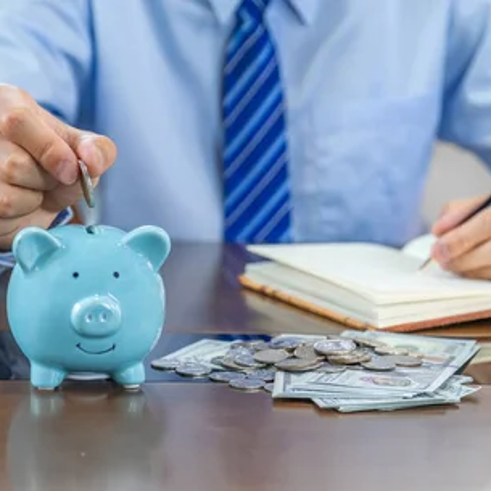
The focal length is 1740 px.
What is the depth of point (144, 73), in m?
1.509
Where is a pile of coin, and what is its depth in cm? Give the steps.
Location: (290, 359)
Endpoints: (152, 366), (419, 353)
Size in the image = √((419 - 152)² + (366 - 353)²) = 267 px
Actual size ≈ 13.6 cm
Distance = focal length × actual size / size in the image = 1740 × 13.6 / 267 = 88.6 cm
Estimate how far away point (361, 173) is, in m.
1.562
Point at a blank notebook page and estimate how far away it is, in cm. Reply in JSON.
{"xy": [382, 272], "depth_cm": 111.2}
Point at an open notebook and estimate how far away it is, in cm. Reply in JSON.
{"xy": [433, 288], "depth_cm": 104.6}
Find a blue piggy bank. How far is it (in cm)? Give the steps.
Location: (87, 301)
Endpoints: (31, 383), (139, 227)
Size in the image = √((139 - 31)² + (383 - 227)²) = 190 px
Actual size ≈ 9.2 cm
Distance = focal length × actual size / size in the image = 1740 × 9.2 / 190 = 84.3 cm
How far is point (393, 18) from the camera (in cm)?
156.2
